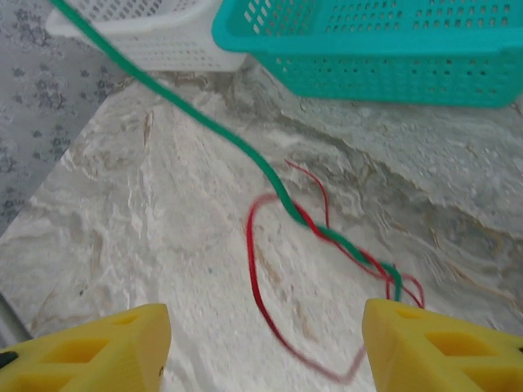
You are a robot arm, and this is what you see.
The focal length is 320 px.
Query: whats the distance gripper tips -> the teal basket near column 436, row 52
Give it in meters. Format: JSON
Result: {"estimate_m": 0.173}
Query: How far is it from the fingertips to the white basket near column 164, row 34 in meters? Format: JSON
Result: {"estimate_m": 0.284}
